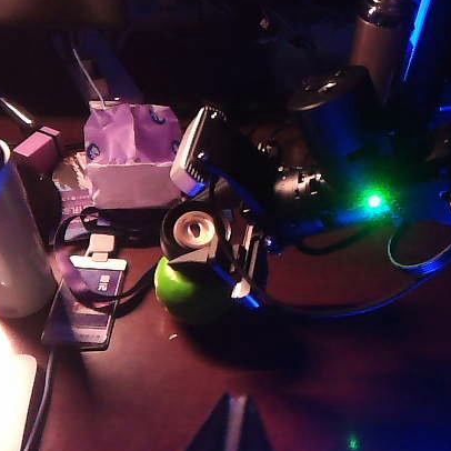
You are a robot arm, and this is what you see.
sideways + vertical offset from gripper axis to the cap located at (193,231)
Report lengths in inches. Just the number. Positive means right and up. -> -3.0, -6.6
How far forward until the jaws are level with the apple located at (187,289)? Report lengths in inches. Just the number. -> 12.0
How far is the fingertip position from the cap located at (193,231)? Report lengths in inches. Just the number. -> 14.7
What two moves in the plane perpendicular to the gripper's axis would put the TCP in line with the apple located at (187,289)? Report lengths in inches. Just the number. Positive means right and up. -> -3.3, -8.6
